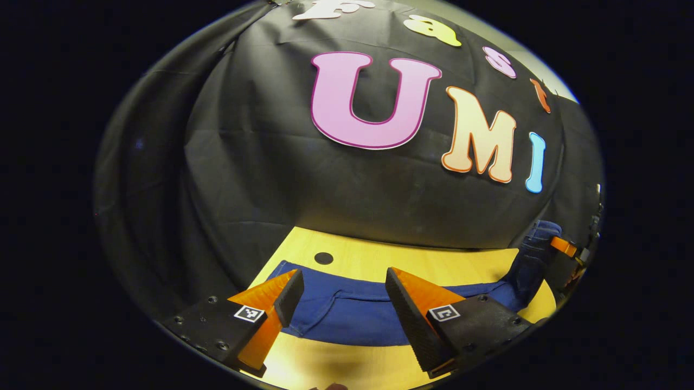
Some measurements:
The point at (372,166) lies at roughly 432 mm from the camera.
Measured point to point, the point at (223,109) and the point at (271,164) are 276 mm apart.
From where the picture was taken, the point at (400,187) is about 452 mm away.
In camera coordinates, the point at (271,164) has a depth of 459 mm.
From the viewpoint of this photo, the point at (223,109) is 361 mm away.
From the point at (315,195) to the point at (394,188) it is 225 mm.
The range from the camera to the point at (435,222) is 500 mm.
